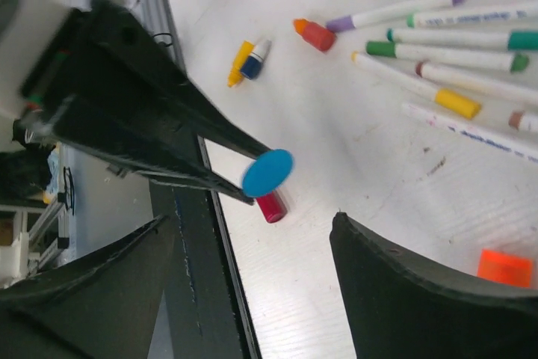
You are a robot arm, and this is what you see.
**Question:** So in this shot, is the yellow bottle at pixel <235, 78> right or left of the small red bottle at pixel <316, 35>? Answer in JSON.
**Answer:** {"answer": "left"}

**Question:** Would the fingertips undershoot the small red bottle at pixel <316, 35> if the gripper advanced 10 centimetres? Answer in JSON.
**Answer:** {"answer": true}

